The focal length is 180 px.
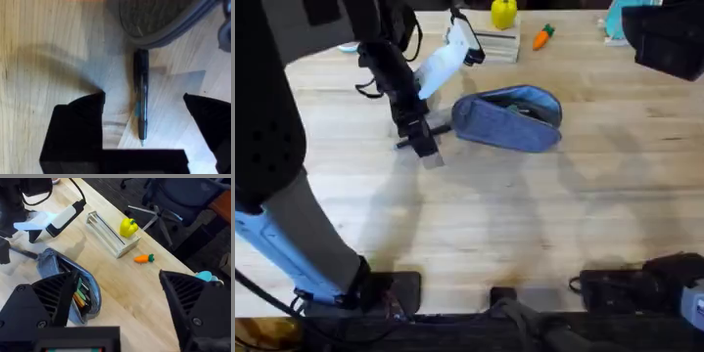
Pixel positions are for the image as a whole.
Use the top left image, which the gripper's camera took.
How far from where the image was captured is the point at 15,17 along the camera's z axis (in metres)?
0.150

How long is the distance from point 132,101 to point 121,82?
0.102 ft

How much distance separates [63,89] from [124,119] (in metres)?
0.089

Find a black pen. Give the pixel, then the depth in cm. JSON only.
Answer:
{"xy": [141, 96], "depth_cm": 21.2}

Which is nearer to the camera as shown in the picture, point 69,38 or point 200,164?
point 69,38

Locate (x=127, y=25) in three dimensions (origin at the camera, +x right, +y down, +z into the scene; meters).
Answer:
(0.009, -0.047, 0.137)

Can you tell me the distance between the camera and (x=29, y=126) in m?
0.205

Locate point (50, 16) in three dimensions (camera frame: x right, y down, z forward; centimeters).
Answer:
(-5.9, -6.3, 15.6)

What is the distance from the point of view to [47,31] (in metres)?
0.161

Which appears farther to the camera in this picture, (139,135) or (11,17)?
(139,135)

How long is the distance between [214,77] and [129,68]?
0.114 m

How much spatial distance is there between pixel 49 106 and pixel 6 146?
0.268ft

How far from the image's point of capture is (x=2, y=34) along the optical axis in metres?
0.153

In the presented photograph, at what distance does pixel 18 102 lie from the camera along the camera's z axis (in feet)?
0.614

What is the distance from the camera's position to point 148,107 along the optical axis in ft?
0.755

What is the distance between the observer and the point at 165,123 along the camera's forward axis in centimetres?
25.0

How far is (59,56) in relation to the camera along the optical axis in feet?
0.570

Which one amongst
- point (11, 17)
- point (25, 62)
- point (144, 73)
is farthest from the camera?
point (144, 73)
